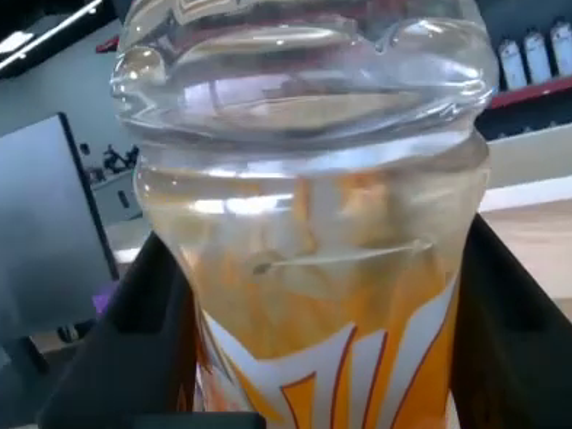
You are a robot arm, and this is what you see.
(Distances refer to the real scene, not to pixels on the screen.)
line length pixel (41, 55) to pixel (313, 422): 494.8 centimeters
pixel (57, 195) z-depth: 65.0 centimeters
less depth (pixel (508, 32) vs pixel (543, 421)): pixel (543, 421)
